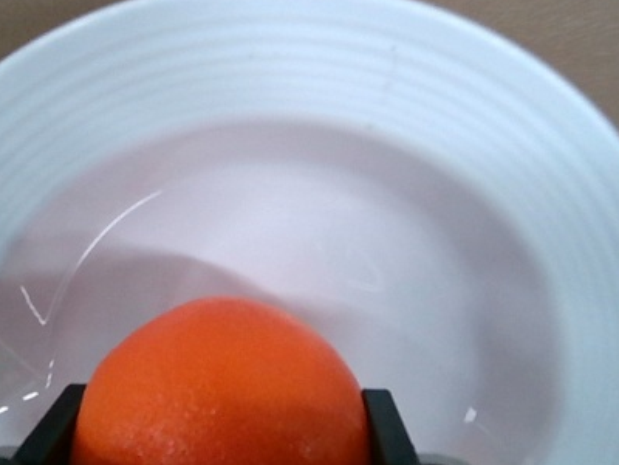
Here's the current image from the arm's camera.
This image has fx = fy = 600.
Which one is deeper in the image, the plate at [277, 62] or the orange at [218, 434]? the plate
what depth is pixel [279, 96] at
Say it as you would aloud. one hundred forty-six millimetres
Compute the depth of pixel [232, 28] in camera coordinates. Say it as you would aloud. one hundred thirty-five millimetres
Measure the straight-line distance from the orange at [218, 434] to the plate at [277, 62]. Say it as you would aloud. eighty-three millimetres
